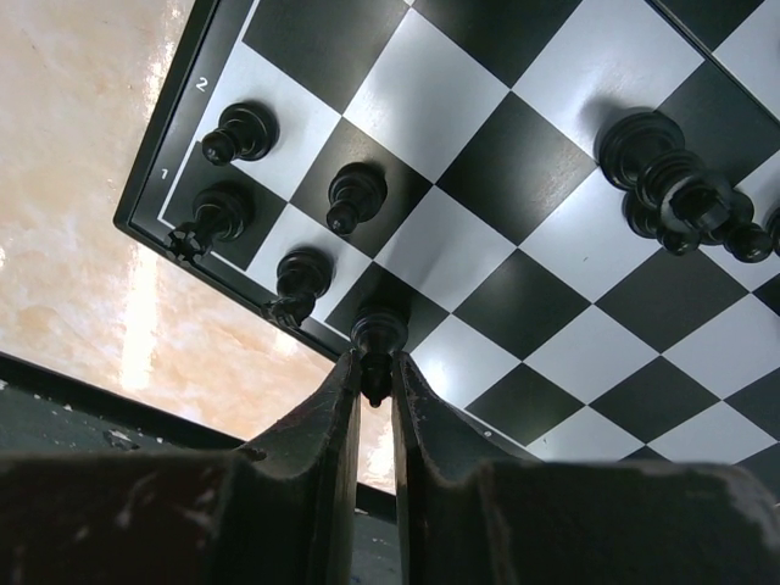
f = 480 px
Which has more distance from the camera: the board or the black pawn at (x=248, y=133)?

the board

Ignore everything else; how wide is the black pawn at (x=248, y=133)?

1.4 centimetres

